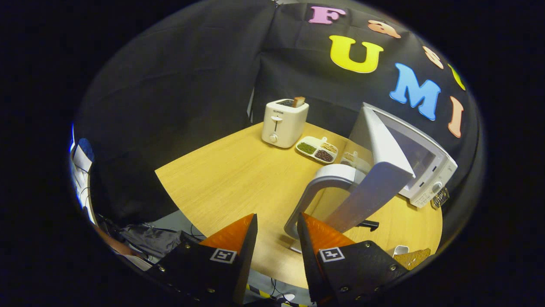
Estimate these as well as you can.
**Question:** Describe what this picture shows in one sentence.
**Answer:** A fisheye view over a two-fingered gripper shows a wooden table with white kitchen appliances and a divided tray in front of a dark backdrop with colorful letters.

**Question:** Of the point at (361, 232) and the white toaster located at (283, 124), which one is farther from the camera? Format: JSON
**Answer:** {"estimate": "white toaster located at (283, 124)"}

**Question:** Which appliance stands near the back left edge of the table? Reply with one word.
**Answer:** Toaster

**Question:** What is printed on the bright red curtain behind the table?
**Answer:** The curtain behind the table is black, not red, and it has colorful letters on it.

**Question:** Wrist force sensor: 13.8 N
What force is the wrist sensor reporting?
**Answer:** The wrist sensor is reporting a force of 13.8 N.

